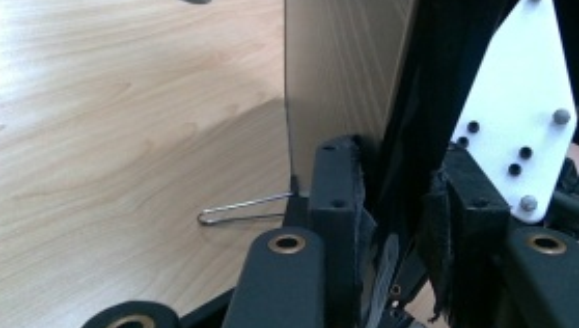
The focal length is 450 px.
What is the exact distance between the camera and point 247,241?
33.4 centimetres

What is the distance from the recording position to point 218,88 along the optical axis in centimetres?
43.1

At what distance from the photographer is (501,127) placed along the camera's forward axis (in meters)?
0.160

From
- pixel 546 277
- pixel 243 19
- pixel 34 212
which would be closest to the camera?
pixel 546 277

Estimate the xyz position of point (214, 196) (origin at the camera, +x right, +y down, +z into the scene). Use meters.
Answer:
(-0.055, 0.025, 0.351)

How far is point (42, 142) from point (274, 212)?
170mm

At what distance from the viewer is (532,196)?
148 millimetres

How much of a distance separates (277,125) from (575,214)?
30.0 centimetres

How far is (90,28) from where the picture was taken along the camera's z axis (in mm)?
429

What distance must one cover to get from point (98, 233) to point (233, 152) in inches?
4.86

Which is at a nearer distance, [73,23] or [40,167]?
[40,167]

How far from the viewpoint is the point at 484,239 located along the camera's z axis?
76 mm

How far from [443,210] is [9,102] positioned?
355mm

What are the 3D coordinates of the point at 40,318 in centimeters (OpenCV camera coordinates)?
(-13.5, 8.5, 26.2)

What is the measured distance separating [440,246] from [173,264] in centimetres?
25.1

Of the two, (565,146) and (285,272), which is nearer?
(285,272)

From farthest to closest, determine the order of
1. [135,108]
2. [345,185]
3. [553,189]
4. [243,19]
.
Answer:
[243,19] > [135,108] > [553,189] > [345,185]

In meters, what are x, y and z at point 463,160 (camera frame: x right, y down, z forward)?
(0.038, -0.001, 0.094)

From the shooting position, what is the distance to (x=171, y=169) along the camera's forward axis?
355mm

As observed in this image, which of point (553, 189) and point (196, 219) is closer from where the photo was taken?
point (553, 189)

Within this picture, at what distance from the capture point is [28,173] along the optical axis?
317 millimetres

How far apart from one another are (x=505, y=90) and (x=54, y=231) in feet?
0.891

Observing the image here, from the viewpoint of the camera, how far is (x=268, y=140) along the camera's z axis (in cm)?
40.8
